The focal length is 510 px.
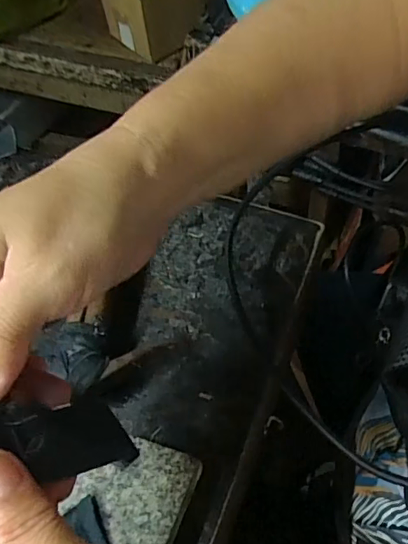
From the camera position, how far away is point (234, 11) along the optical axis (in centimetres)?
69.0

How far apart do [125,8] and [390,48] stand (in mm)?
780

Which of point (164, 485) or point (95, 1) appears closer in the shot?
point (164, 485)

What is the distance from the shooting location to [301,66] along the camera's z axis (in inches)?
9.85

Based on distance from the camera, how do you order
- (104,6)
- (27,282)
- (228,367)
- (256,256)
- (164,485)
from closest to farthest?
1. (27,282)
2. (164,485)
3. (228,367)
4. (256,256)
5. (104,6)

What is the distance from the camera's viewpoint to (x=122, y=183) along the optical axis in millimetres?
200

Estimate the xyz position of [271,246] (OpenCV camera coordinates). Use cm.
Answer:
(5.0, -1.6, 37.8)

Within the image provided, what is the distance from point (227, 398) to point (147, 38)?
796 millimetres

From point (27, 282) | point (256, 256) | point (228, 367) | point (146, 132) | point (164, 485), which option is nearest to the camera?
point (27, 282)

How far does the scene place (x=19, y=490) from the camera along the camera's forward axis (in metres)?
0.17

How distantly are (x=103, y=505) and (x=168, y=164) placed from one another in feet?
0.60

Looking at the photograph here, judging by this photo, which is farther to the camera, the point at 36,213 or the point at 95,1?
the point at 95,1

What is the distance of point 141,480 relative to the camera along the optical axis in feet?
0.89

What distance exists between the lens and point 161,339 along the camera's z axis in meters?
0.34

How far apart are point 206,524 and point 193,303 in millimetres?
149

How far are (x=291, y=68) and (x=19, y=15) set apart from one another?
37.90 inches

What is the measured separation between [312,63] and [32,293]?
167mm

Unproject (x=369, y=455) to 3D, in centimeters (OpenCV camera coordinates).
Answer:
(12.4, 13.8, 35.3)

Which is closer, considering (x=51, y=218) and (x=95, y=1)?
(x=51, y=218)

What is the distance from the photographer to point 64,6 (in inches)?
43.83

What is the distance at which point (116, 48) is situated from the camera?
100.9 centimetres

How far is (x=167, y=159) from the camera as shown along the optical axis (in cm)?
21.4

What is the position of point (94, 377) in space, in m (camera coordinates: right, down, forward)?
(-0.066, 0.065, 0.305)
